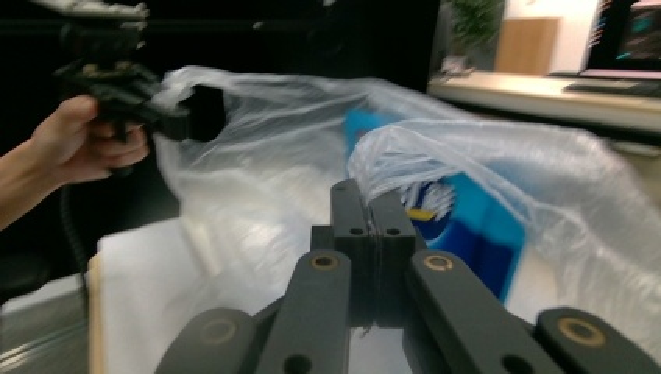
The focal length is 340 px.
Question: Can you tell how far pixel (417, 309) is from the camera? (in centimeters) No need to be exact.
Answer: 7 cm.

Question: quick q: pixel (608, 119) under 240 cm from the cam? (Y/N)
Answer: Y

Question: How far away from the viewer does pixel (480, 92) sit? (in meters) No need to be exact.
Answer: 1.59 m, roughly.

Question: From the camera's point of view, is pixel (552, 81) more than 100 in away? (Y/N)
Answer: N

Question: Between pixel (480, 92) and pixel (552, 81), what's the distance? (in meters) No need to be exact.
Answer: Roughly 0.44 m.

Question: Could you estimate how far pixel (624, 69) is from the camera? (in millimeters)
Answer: I'd say 1471 mm.

